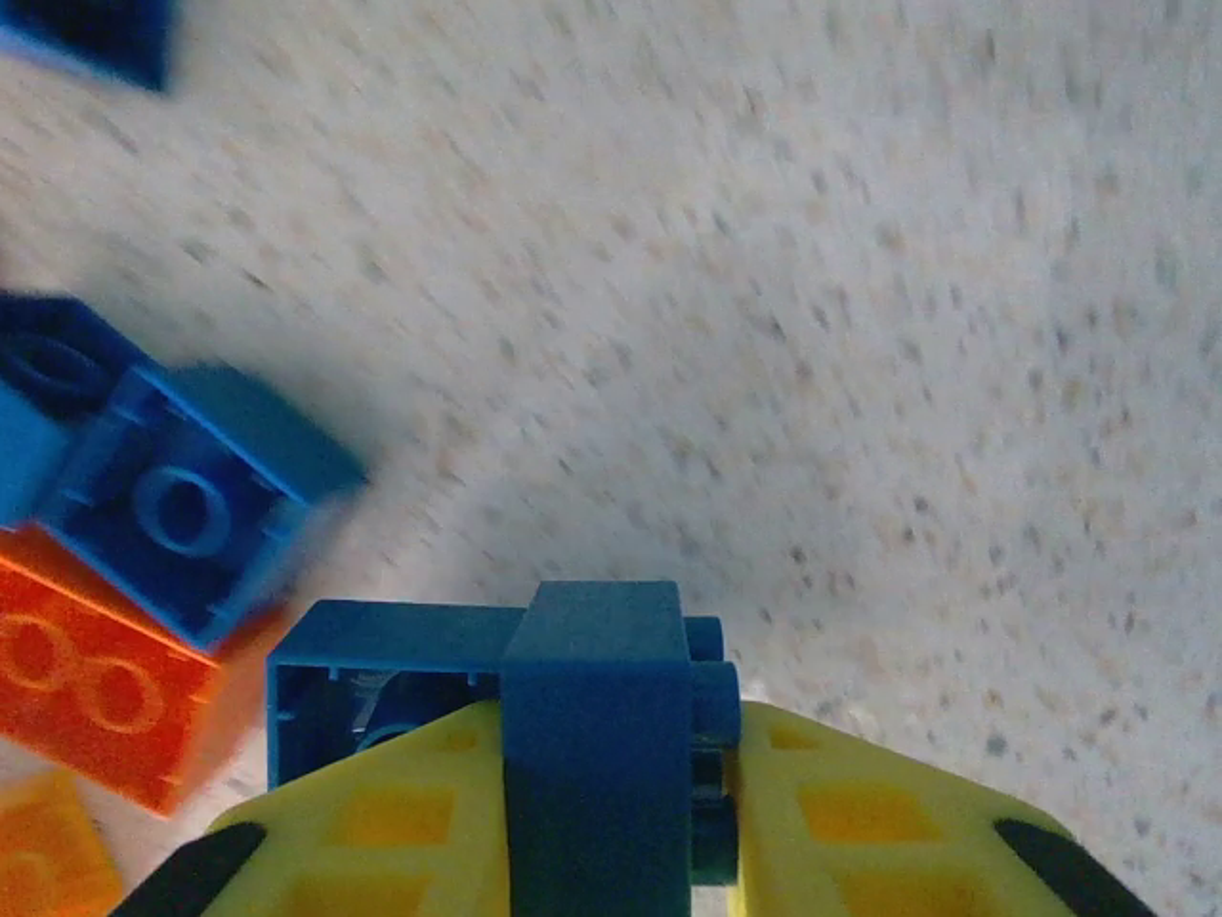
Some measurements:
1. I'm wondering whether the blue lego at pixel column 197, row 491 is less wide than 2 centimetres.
Nope
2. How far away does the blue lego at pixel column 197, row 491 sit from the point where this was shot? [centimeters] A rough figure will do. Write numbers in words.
Twelve centimetres
